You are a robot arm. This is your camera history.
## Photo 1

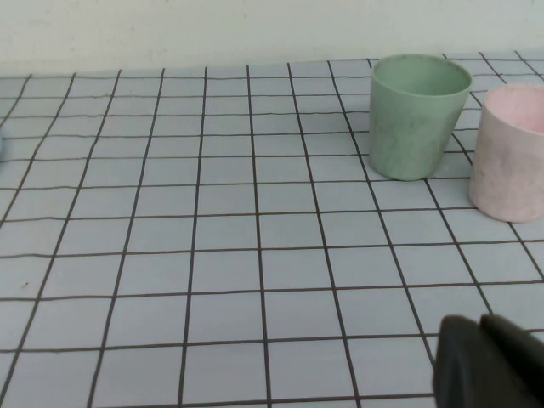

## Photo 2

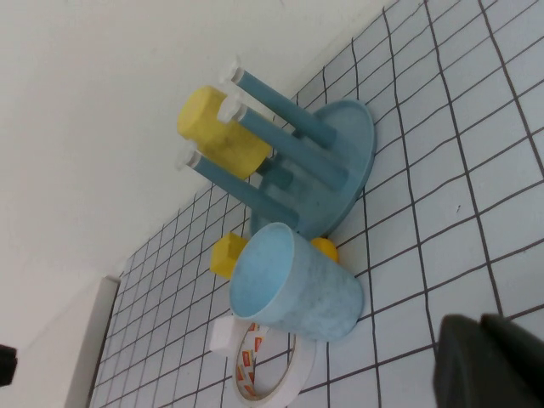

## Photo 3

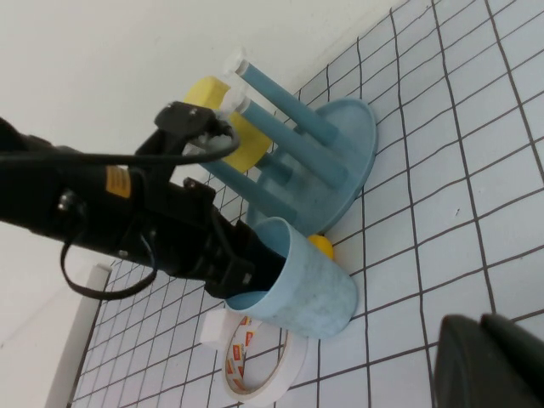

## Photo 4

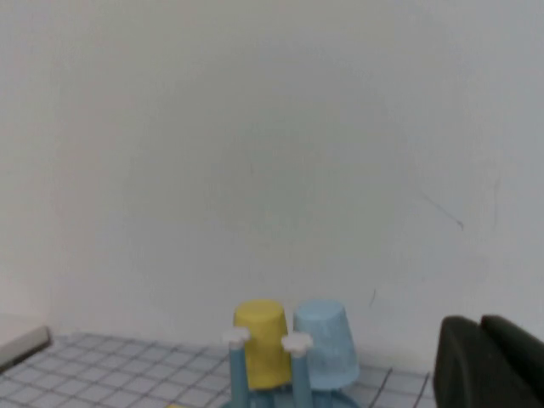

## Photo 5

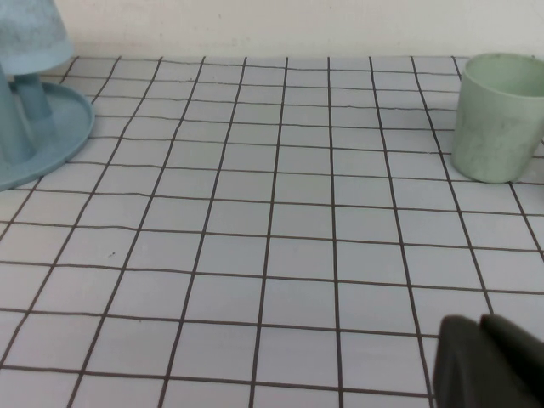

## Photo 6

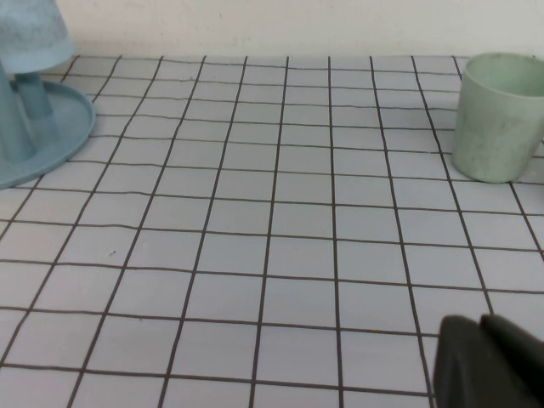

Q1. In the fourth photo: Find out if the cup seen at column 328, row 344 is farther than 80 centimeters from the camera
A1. no

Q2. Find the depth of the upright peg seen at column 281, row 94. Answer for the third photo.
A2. approximately 43.4 centimeters

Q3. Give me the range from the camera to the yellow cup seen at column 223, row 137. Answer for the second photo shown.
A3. approximately 44.5 centimeters

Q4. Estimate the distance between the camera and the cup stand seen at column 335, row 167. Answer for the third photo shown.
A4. approximately 42.9 centimeters

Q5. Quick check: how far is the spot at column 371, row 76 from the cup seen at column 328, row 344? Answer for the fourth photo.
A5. approximately 27.6 centimeters

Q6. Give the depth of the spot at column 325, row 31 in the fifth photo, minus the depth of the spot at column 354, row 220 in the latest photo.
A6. 16.7 centimeters

